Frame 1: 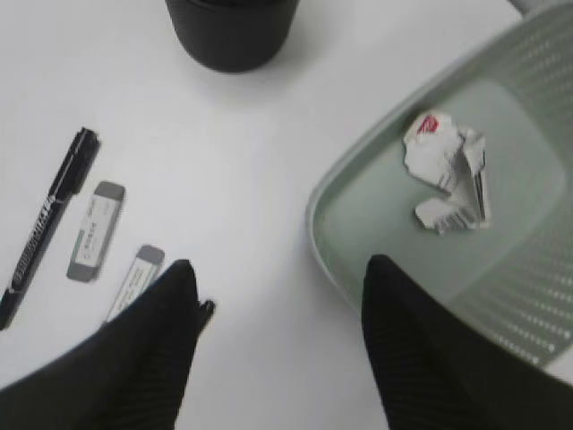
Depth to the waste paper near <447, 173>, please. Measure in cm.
Relative to the camera, the waste paper near <447, 173> sits at a depth of 30.3 cm.
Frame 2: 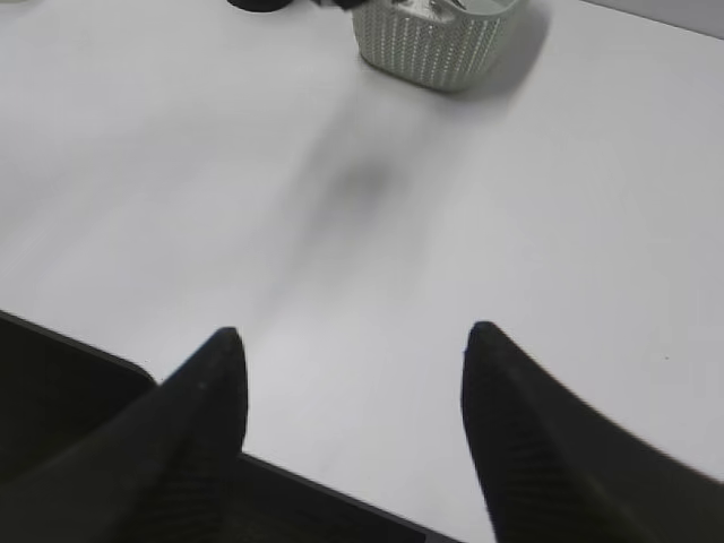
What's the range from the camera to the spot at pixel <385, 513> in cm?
The spot at pixel <385, 513> appears at a camera distance of 30.7 cm.
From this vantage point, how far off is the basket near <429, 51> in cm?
Along the camera's viewing axis, the basket near <429, 51> is 47.5 cm out.
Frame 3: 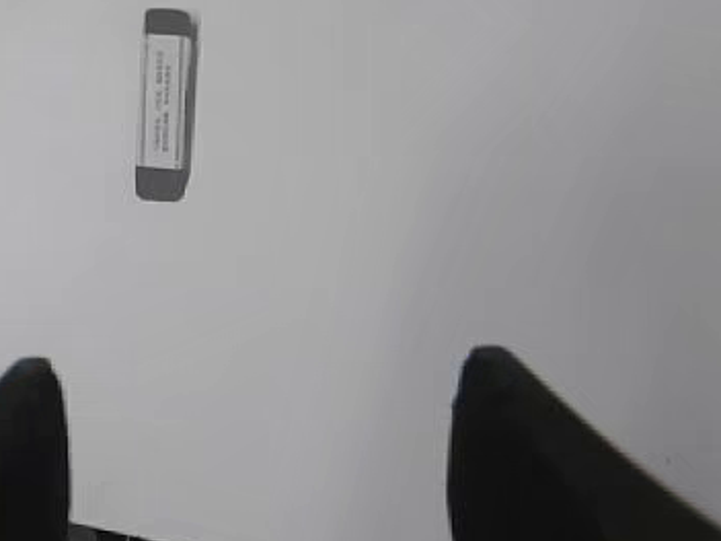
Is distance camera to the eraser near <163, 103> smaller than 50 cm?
yes
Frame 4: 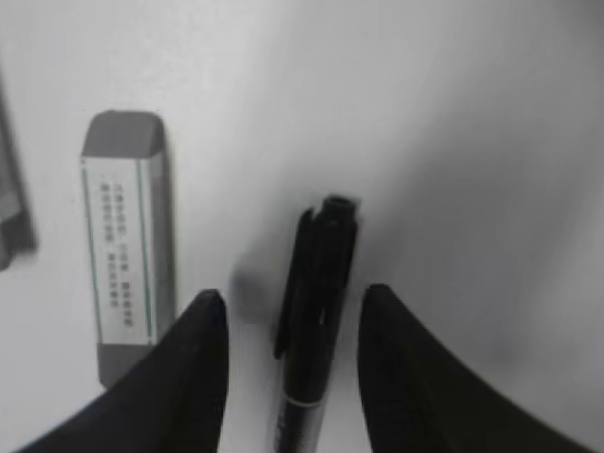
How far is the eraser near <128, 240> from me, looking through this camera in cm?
The depth of the eraser near <128, 240> is 12.3 cm.
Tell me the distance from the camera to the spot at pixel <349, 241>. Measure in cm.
The z-distance from the camera to the spot at pixel <349, 241> is 12.5 cm.
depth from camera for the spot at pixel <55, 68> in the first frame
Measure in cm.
The z-distance from the camera to the spot at pixel <55, 68> in the first frame is 28.6 cm.
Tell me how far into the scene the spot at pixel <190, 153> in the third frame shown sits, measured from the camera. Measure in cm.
The z-distance from the camera to the spot at pixel <190, 153> in the third frame shown is 34.6 cm.
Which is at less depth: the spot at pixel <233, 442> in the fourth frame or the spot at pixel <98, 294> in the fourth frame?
Between the spot at pixel <98, 294> in the fourth frame and the spot at pixel <233, 442> in the fourth frame, the nearer to the camera turns out to be the spot at pixel <98, 294> in the fourth frame.
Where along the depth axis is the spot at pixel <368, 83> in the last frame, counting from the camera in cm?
Relative to the camera, the spot at pixel <368, 83> in the last frame sits at a depth of 11.9 cm.
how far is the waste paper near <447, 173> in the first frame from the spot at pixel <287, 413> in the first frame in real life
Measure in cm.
The direct distance between the spot at pixel <287, 413> in the first frame and the waste paper near <447, 173> in the first frame works out to 19.7 cm.
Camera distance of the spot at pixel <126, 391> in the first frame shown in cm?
In camera coordinates, the spot at pixel <126, 391> in the first frame shown has a depth of 6.8 cm.
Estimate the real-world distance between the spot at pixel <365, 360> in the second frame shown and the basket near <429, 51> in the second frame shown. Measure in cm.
Straight-line distance, the spot at pixel <365, 360> in the second frame shown to the basket near <429, 51> in the second frame shown: 27.3 cm.
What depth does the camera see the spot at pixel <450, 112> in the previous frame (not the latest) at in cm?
Measured from the camera, the spot at pixel <450, 112> in the previous frame (not the latest) is 35.1 cm away.
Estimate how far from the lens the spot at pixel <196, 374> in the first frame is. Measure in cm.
The estimated depth of the spot at pixel <196, 374> in the first frame from the camera is 29.7 cm.
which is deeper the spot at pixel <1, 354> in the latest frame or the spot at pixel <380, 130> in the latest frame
Of the two, the spot at pixel <1, 354> in the latest frame and the spot at pixel <380, 130> in the latest frame, the farther is the spot at pixel <1, 354> in the latest frame.
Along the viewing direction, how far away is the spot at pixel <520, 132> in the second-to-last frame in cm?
The spot at pixel <520, 132> in the second-to-last frame appears at a camera distance of 35.4 cm.
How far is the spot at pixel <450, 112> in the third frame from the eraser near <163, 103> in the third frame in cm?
A straight line from the spot at pixel <450, 112> in the third frame to the eraser near <163, 103> in the third frame would be 9.9 cm long.
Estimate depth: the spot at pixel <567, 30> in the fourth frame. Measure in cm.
The camera sees the spot at pixel <567, 30> in the fourth frame at a depth of 11.4 cm.
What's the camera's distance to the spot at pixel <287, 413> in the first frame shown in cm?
The camera sees the spot at pixel <287, 413> in the first frame shown at a depth of 30.3 cm.
